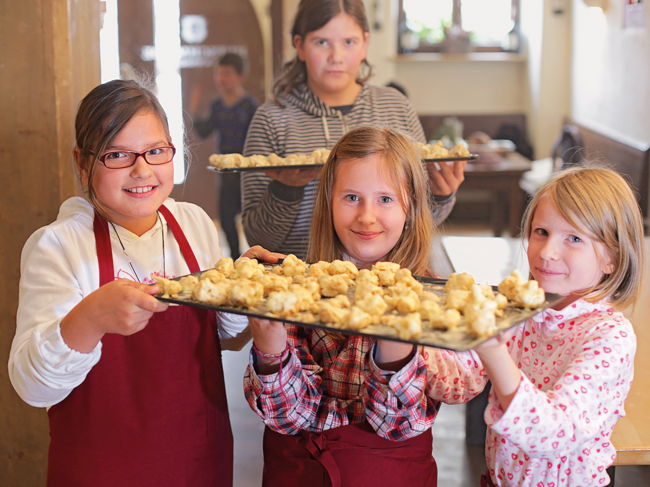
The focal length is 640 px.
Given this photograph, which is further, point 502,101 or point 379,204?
point 502,101

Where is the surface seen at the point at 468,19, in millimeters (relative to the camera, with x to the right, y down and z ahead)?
(1595, -2489, 7079)

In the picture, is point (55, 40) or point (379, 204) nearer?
point (379, 204)

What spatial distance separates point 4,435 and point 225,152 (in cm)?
340

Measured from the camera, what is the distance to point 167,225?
4.64 ft

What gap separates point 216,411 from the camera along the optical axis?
4.52 ft

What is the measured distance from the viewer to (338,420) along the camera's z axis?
4.06 feet

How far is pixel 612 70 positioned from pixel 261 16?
3.24 meters

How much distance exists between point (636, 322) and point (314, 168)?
3.48ft

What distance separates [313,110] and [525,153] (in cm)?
548

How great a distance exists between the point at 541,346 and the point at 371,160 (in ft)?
1.71

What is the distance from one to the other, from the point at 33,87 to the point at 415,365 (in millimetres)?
1206

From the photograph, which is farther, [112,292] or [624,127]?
[624,127]

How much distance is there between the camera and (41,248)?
124 cm

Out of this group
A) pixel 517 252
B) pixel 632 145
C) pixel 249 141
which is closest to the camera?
pixel 249 141

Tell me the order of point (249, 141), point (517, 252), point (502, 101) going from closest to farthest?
point (249, 141) → point (517, 252) → point (502, 101)

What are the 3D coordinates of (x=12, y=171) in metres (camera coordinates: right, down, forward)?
(-0.82, -0.19, 1.69)

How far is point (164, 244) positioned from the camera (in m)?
1.39

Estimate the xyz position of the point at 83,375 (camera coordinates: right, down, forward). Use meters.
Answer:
(-0.45, 0.24, 1.19)

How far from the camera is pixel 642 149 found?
4.04 metres

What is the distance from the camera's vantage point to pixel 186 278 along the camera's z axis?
110 centimetres

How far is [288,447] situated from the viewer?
1.27m

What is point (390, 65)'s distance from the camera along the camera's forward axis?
684cm
